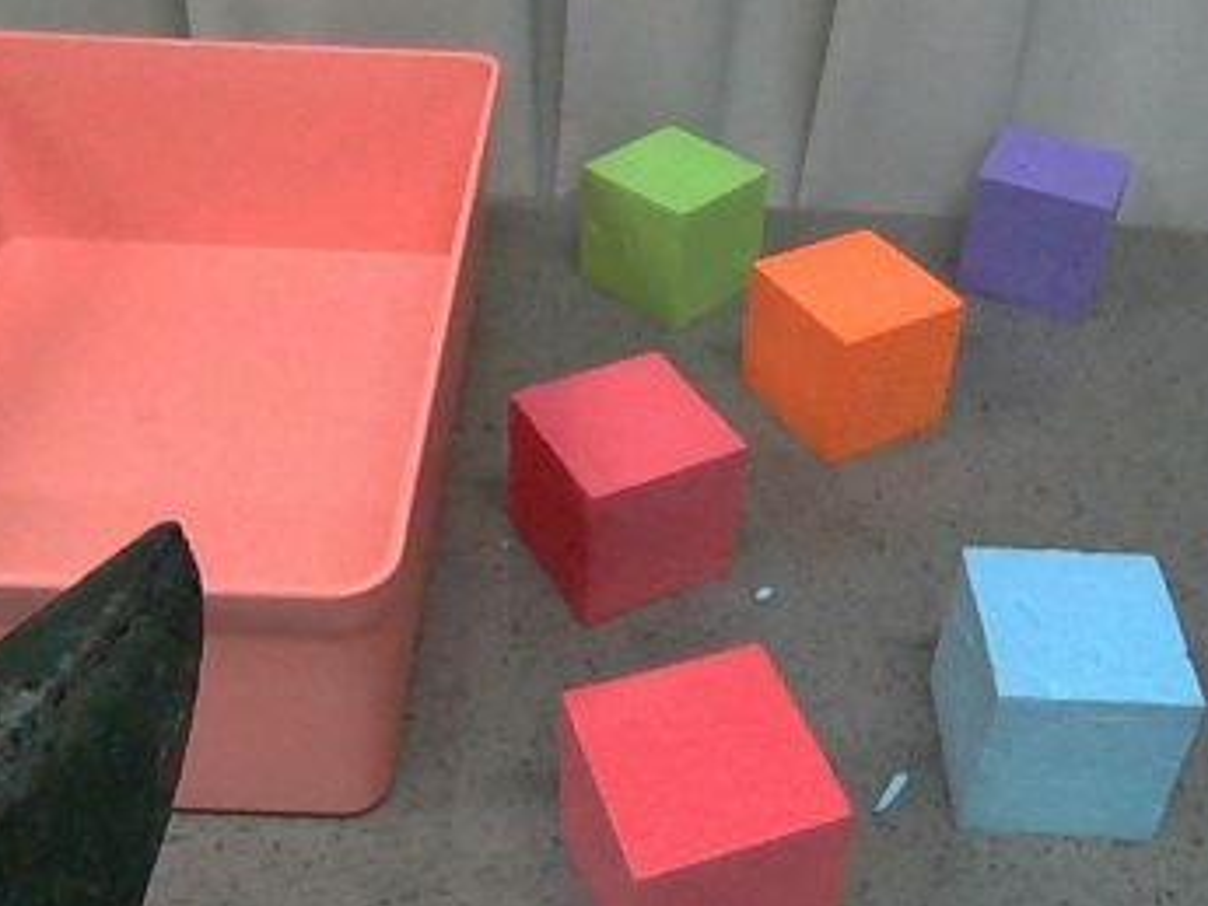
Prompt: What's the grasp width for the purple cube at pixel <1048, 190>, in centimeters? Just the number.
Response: 6.5

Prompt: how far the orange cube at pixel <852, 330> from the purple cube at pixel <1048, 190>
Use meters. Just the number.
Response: 0.158

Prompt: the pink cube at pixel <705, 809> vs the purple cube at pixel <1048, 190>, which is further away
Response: purple cube

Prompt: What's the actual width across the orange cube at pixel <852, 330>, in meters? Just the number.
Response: 0.097

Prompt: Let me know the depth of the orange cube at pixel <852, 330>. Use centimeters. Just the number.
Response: 53.7

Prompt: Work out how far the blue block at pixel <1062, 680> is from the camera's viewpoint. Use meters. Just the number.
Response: 0.388

